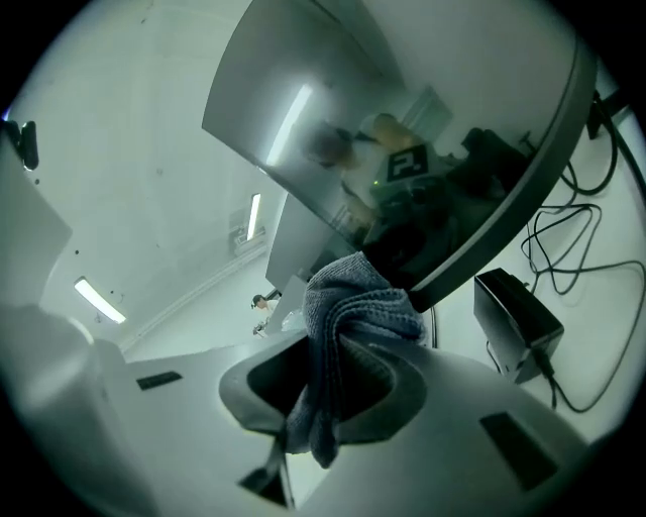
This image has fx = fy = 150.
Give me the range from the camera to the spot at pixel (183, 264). roughly 2722 mm
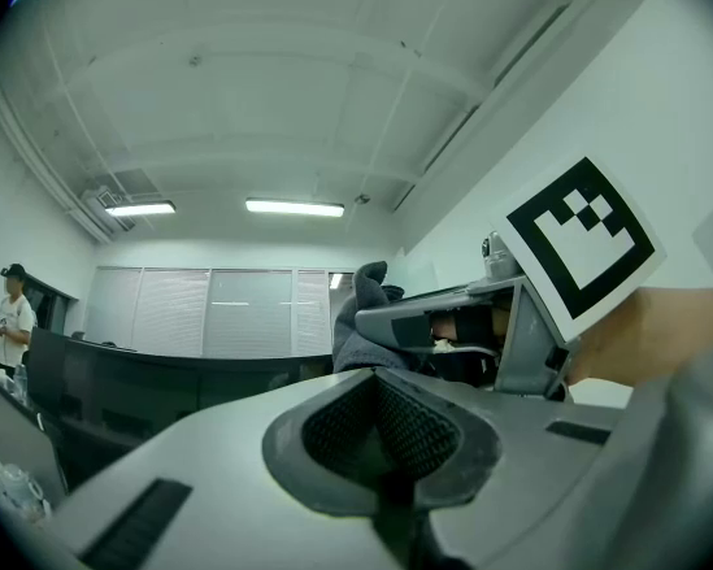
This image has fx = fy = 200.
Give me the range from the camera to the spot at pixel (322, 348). roughly 2493 mm
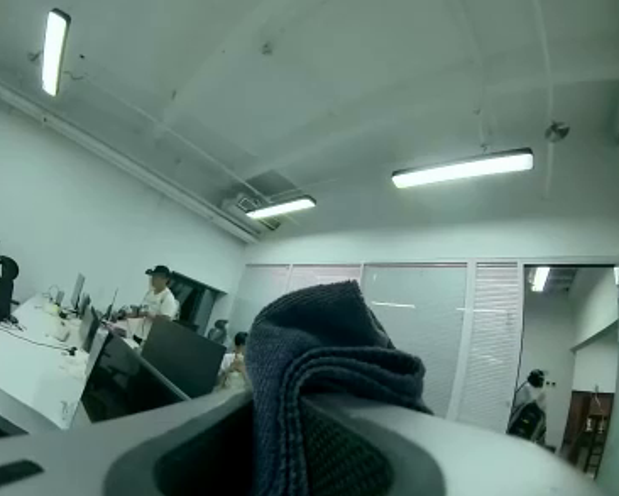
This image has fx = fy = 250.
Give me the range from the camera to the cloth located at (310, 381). roughly 92 mm
